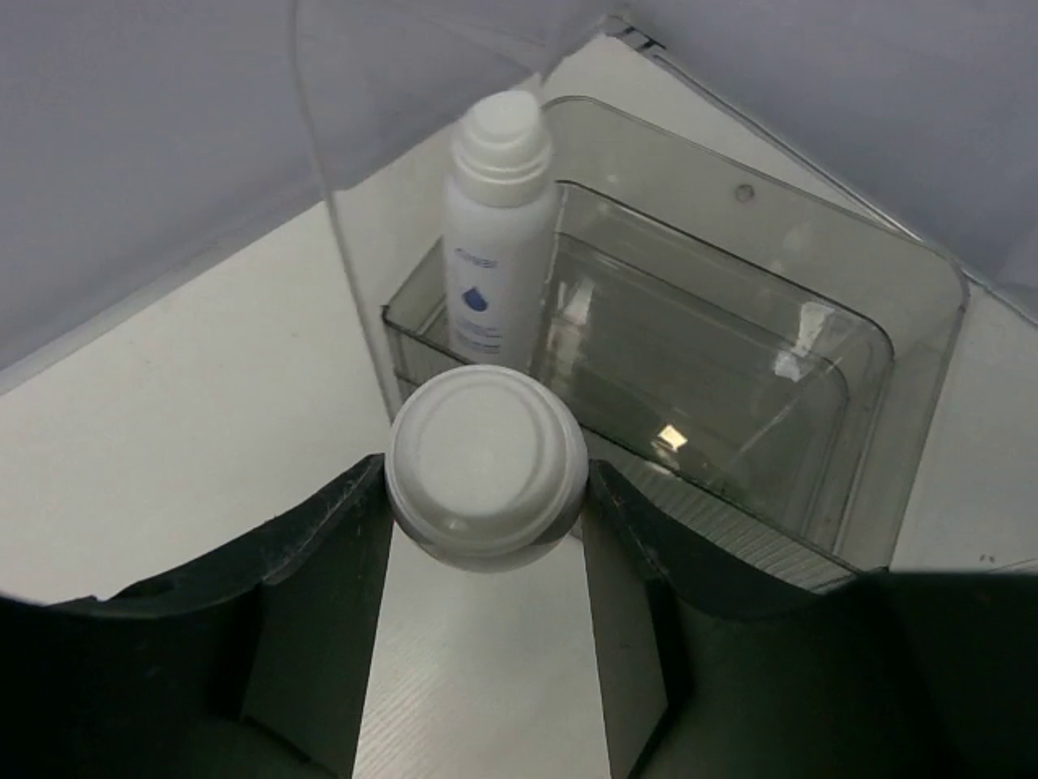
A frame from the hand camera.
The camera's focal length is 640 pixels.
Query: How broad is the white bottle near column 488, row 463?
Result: 41 millimeters.
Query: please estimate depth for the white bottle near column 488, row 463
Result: 122 millimeters.
